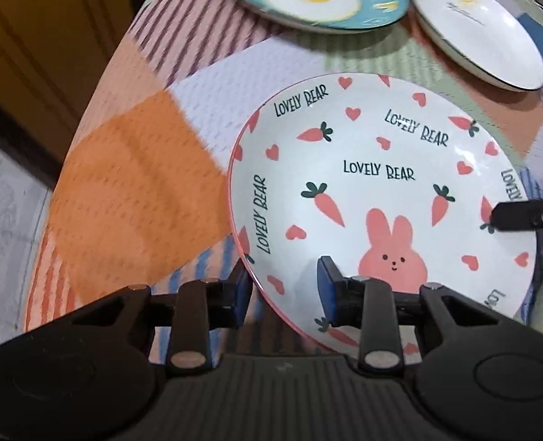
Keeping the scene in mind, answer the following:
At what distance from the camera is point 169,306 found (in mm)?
96

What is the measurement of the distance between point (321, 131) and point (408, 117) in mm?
63

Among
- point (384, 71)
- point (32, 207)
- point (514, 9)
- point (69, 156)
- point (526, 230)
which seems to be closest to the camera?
point (526, 230)

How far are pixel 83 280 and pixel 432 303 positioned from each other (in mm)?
181

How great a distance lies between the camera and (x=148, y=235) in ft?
0.620

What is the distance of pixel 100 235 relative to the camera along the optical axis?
0.605 ft

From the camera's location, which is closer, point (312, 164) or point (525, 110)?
point (312, 164)

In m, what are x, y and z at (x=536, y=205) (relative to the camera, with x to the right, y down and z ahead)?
(0.161, -0.005, 0.155)

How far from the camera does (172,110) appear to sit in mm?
217

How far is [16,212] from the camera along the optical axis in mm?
927

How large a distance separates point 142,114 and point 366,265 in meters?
0.178

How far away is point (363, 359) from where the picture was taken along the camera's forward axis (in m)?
0.066

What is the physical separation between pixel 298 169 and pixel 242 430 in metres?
0.157

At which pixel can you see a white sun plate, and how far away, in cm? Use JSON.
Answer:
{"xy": [476, 29], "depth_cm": 29.1}

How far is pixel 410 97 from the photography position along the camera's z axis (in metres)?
0.199

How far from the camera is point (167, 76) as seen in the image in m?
0.226

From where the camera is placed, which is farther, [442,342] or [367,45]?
[367,45]

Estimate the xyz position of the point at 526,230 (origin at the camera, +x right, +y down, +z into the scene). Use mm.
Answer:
(158, 10, 162)
